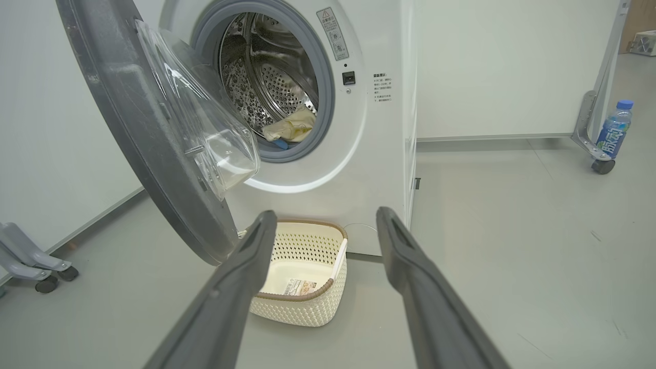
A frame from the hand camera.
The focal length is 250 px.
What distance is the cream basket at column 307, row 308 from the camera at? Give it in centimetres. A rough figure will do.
45 cm
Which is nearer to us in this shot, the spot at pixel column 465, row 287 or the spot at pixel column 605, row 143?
the spot at pixel column 465, row 287
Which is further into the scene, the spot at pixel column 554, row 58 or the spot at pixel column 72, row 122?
the spot at pixel column 72, row 122
